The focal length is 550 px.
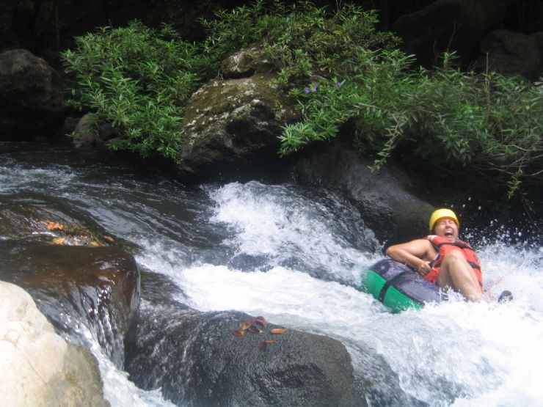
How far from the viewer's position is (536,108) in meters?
5.60

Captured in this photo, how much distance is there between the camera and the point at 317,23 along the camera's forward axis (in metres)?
7.15

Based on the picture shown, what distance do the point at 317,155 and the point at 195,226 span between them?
5.75 ft

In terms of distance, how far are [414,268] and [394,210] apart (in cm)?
104

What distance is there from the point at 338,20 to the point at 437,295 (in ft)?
15.5

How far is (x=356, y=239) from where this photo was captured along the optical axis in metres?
5.56

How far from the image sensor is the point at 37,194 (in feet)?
15.7

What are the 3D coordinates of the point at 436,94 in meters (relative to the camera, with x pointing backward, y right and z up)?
(-5.70, 1.71, 1.13)

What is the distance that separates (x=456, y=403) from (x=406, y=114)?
10.7 ft

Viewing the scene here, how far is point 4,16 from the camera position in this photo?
9.31m

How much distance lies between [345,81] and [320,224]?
1.97 meters

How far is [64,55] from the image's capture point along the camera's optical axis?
6.93 metres

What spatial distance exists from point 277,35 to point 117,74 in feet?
6.83

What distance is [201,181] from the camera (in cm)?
639

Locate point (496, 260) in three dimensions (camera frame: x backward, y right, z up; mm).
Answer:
(-5703, 2335, -594)

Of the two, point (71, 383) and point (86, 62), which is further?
point (86, 62)

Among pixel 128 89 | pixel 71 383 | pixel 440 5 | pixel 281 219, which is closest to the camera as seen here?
pixel 71 383

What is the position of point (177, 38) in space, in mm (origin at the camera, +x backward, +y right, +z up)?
(-8656, -1474, 2601)

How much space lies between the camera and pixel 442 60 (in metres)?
9.04

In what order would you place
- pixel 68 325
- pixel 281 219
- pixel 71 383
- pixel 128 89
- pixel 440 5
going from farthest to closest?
pixel 440 5, pixel 128 89, pixel 281 219, pixel 68 325, pixel 71 383

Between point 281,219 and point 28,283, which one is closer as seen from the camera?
point 28,283

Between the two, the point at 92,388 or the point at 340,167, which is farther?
the point at 340,167

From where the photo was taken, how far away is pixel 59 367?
223cm
